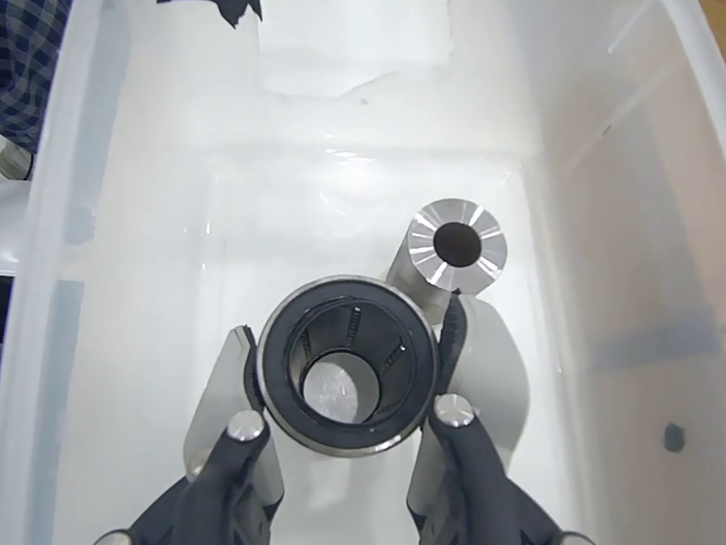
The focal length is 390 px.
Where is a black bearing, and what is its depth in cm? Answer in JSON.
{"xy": [283, 353], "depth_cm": 10.8}
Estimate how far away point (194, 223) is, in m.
0.183
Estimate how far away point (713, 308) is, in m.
0.114
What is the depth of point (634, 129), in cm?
14.0
